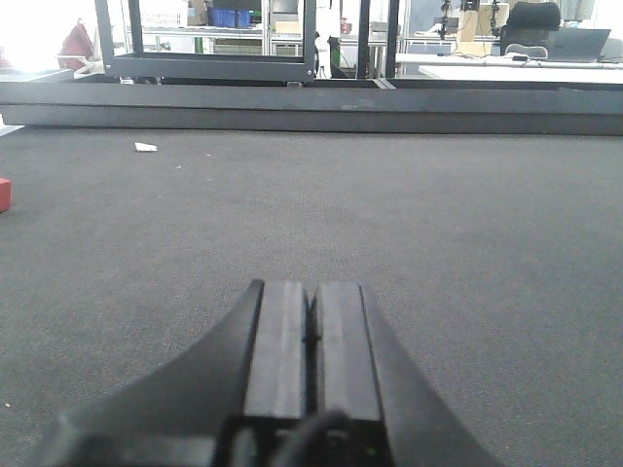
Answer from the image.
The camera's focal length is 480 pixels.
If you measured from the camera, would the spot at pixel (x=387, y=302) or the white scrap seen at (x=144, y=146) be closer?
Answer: the spot at pixel (x=387, y=302)
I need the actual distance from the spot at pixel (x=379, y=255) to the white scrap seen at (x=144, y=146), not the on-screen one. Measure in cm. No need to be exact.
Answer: 48 centimeters
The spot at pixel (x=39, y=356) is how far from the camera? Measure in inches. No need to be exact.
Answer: 12 inches
